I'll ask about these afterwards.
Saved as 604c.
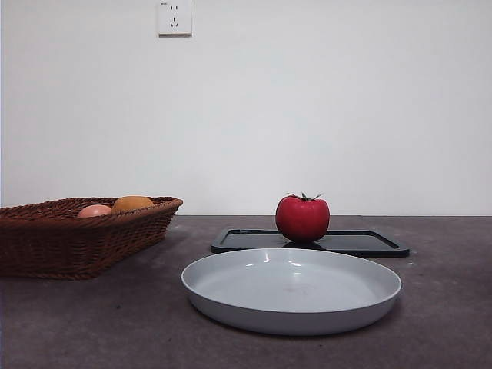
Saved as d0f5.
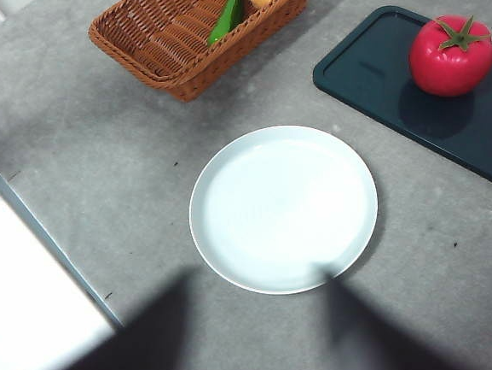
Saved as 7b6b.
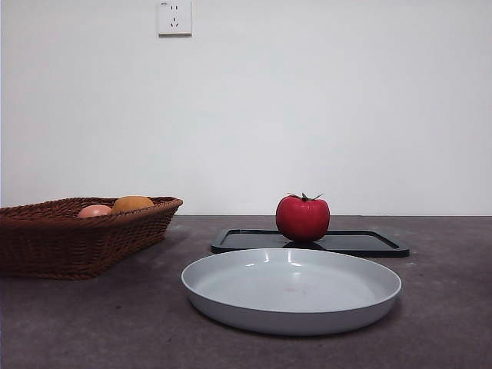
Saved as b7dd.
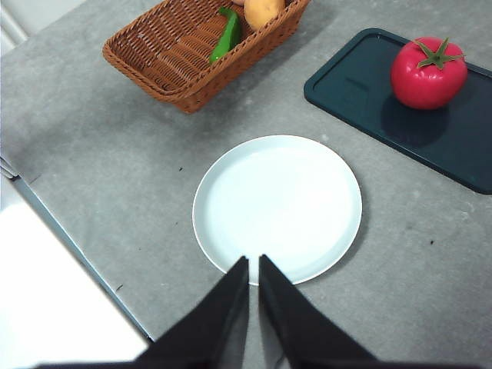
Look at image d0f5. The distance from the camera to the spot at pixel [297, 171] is 40.8 centimetres.
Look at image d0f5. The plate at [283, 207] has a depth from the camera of 39.1 centimetres.
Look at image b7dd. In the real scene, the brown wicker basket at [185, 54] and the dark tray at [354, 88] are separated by 27.2 centimetres, point to point.
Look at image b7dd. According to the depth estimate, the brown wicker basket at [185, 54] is 55.7 centimetres from the camera.
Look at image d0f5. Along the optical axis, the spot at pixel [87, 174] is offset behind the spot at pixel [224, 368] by 14.1 centimetres.
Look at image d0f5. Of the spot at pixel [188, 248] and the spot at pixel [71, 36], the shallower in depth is the spot at pixel [188, 248].
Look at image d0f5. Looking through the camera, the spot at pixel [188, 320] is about 9.2 centimetres away.
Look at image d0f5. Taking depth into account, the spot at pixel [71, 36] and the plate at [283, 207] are 47.1 centimetres apart.
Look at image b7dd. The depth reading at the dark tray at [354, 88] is 46.3 centimetres.
